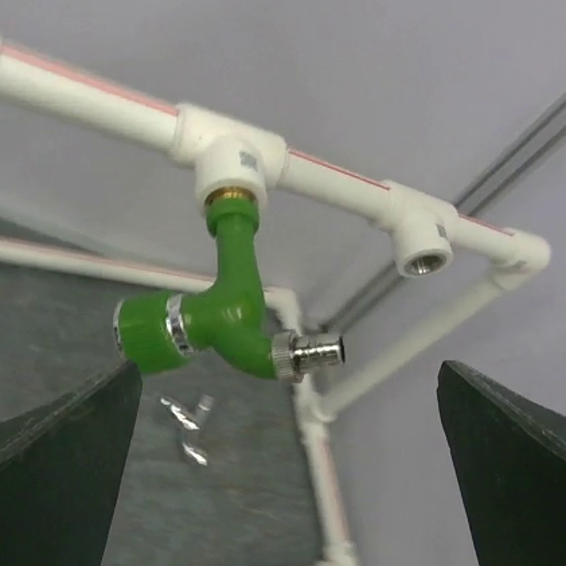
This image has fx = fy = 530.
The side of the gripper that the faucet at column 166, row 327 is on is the left.
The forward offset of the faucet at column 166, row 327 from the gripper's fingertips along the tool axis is 2.2 inches.
